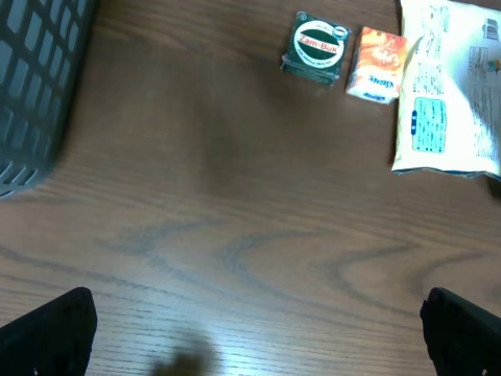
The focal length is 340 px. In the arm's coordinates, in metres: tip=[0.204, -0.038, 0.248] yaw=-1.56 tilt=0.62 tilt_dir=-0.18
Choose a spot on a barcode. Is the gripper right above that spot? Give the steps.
Barcode: pixel (491, 27)
Going straight down, the gripper lands at: (220, 259)
Offset right in the picture ≈ 0.294 m
Offset up in the picture ≈ 0.259 m
Picture right, in the arm's axes = (cos(yaw), sin(yaw)) = (cos(-1.56), sin(-1.56)) = (0.011, -1.000)
Picture up, in the arm's axes = (-sin(yaw), cos(yaw)) = (1.000, 0.011)
Move = offset right · picture right + offset up · picture up = 0.294 · (0.011, -1.000) + 0.259 · (1.000, 0.011) = (0.262, -0.291) m
Target = tip + move = (0.204, -0.038) + (0.262, -0.291) = (0.466, -0.329) m
Distance to move = √(0.262² + (-0.291)²) = 0.392 m
Lined up (within 0.02 m)? 0.392 ≥ 0.02, so no
